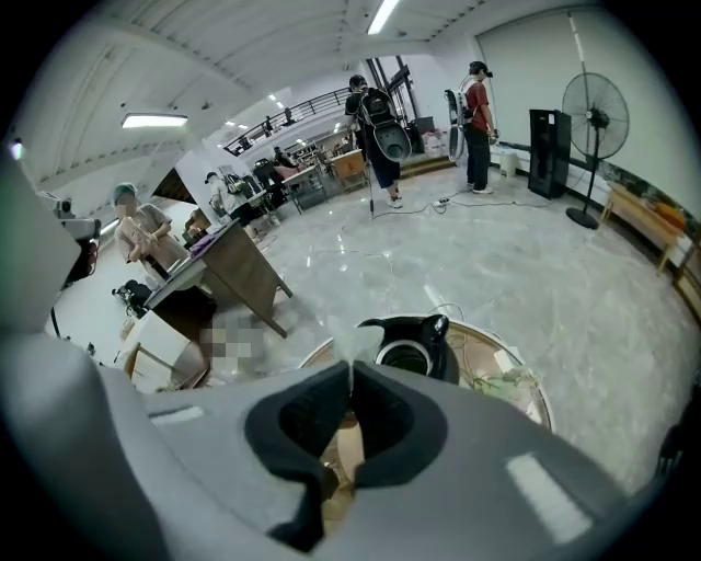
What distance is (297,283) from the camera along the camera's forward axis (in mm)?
1553

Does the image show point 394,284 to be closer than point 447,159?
Yes

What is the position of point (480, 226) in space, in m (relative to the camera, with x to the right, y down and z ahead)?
(1.173, -0.487, 1.247)

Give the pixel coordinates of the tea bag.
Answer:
(347, 345)

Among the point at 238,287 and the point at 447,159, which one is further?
the point at 447,159

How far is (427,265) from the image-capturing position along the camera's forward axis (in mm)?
1147

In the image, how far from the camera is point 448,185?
6.915ft

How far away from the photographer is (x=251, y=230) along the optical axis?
304.9 cm

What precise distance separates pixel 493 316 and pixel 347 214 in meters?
2.26

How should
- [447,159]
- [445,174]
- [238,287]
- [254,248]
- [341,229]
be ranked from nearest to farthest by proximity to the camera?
[238,287], [254,248], [341,229], [445,174], [447,159]

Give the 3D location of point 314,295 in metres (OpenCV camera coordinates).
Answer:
(-0.307, 0.131, 1.343)

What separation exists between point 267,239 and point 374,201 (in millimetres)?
2111

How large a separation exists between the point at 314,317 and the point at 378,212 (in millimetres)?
1649

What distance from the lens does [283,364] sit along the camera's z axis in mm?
963

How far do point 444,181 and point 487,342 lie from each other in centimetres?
294.3

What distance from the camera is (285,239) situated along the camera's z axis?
2.60 m

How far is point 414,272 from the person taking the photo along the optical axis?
1149 mm

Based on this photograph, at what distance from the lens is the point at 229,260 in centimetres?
79.7
